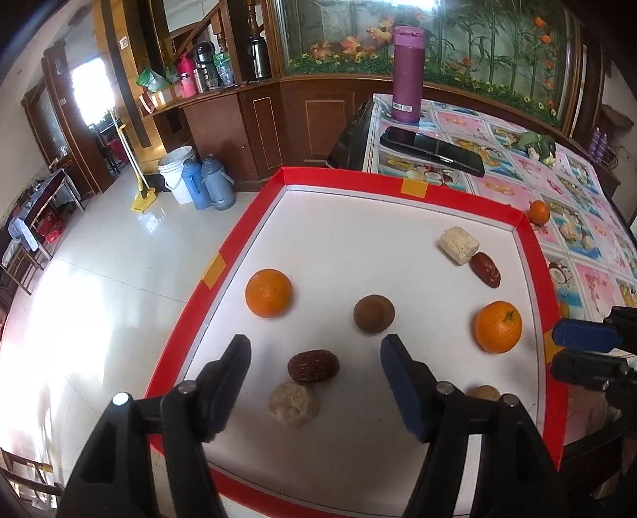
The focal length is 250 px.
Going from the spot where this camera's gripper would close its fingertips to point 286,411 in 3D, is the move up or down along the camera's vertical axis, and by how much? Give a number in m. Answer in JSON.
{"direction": "down", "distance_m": 0.036}

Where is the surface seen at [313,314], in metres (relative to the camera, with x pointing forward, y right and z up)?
(0.163, -0.001, -0.027)

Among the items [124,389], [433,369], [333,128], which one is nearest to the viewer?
[433,369]

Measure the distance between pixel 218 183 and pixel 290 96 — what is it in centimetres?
68.5

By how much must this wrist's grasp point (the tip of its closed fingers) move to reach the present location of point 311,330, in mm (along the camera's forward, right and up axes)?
(26, -2, -1)

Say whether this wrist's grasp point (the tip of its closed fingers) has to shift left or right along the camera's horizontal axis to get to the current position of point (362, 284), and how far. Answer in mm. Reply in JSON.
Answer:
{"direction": "right", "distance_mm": 35}

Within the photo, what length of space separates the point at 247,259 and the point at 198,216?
5.155 ft

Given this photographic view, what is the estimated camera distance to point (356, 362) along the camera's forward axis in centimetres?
14.0

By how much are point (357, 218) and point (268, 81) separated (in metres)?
1.359

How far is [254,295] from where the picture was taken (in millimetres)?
149

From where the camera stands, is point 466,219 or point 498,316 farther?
point 466,219

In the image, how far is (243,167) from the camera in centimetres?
144.5

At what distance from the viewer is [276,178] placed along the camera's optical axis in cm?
22.8

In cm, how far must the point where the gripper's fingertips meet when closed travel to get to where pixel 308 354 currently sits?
1.0

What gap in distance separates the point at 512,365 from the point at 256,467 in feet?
0.593

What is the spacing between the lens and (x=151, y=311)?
109.6 centimetres

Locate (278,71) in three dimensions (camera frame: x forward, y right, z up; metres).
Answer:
(1.018, -0.208, 1.143)

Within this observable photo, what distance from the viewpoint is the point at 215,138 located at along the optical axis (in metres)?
1.283

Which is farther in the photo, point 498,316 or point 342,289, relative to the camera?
point 342,289

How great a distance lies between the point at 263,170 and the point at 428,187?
58.15 inches

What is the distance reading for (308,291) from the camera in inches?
6.85

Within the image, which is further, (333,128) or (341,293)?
(333,128)

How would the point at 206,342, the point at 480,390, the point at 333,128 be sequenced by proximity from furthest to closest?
the point at 333,128, the point at 206,342, the point at 480,390

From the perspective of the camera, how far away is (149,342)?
0.987 meters

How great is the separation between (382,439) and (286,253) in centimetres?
15.3

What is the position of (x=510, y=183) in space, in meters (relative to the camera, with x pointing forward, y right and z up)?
(0.276, 0.312, 0.145)

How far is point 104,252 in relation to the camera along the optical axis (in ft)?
4.769
